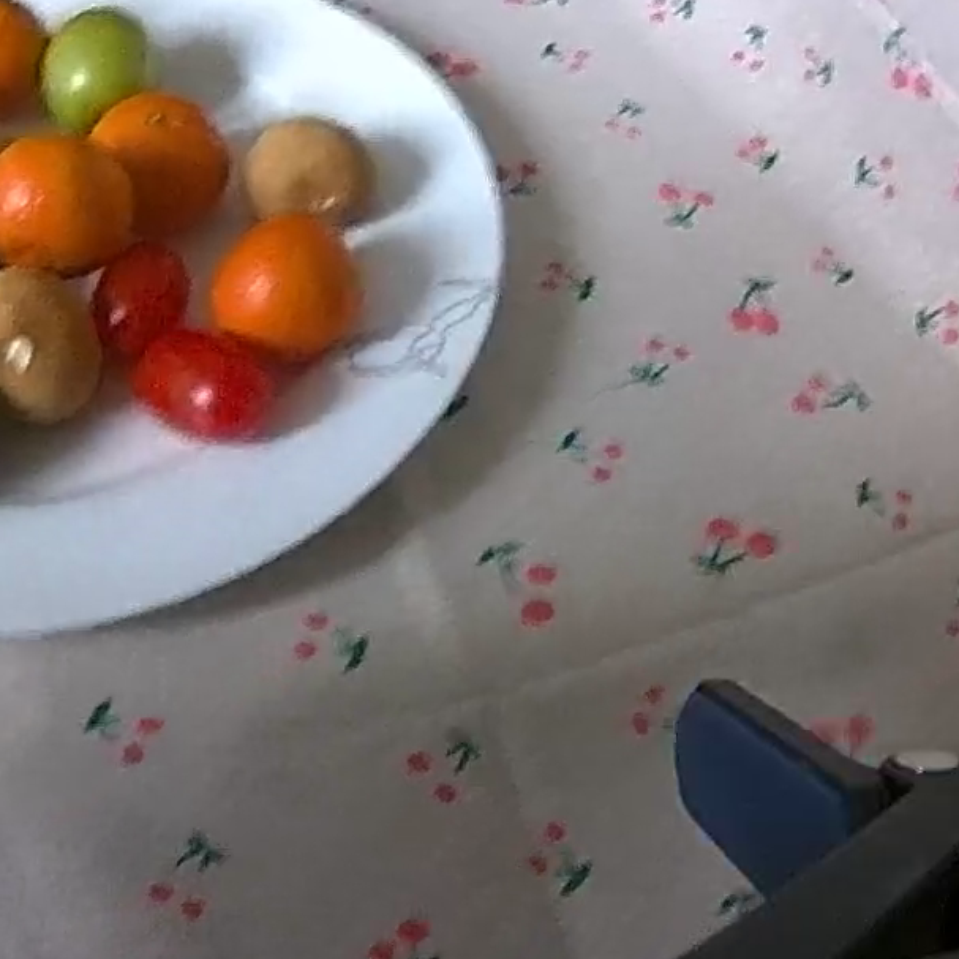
1. Camera-to-white plate range (millimeters)?
214 millimeters
2. The small orange fruit seen at (288,289): how wide (millimeters)?
29 millimeters
3. How much distance separates the camera from the small orange fruit seen at (288,289) (millimeters)?
224 millimeters
